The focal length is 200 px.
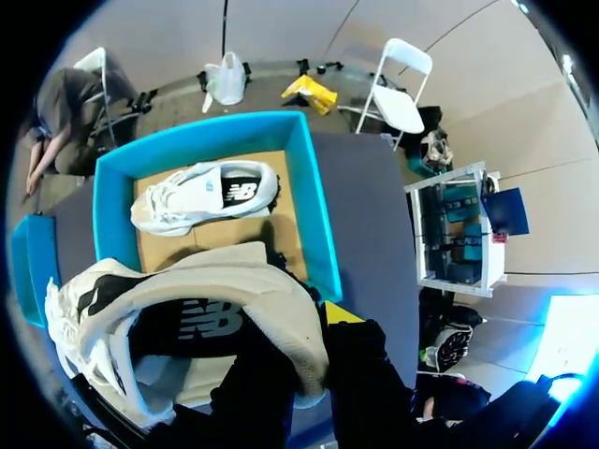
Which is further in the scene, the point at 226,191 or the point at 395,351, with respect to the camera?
the point at 395,351

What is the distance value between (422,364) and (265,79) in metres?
2.491

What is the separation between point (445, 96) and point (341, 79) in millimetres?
1013

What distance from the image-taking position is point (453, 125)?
1393 millimetres

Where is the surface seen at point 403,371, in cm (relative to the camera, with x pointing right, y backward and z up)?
(30.5, -48.5, -47.6)

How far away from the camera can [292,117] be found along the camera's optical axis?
27.7 centimetres

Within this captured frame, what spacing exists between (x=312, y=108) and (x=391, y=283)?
136.0cm

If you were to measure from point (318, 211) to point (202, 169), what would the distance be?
187 mm

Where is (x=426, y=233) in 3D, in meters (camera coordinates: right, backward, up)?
(0.858, -1.321, -0.024)

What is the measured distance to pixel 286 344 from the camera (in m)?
0.067

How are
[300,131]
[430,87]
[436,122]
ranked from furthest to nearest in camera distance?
[430,87], [436,122], [300,131]

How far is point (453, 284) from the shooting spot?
1.047 meters

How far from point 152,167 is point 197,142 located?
0.407 ft

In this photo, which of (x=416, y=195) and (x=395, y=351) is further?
(x=416, y=195)

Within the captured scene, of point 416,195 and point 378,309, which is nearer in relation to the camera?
point 378,309

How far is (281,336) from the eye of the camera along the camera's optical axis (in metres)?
0.068

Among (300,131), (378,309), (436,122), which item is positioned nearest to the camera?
(300,131)

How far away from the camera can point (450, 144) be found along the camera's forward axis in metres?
1.511

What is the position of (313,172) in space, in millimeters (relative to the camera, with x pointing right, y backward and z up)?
(0, -275, 83)

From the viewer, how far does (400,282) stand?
1.584 feet

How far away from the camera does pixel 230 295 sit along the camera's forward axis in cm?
7.7

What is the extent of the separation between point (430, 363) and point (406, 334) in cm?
95.4

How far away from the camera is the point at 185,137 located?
239mm
